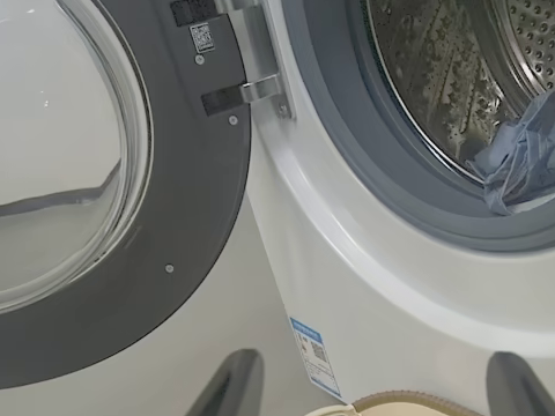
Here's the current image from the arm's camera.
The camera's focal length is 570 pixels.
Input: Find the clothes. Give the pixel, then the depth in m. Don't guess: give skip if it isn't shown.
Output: <544, 143>, 0.435 m
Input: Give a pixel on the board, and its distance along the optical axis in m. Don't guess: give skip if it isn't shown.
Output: skip
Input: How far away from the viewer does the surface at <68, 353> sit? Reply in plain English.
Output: Approximately 0.559 m.
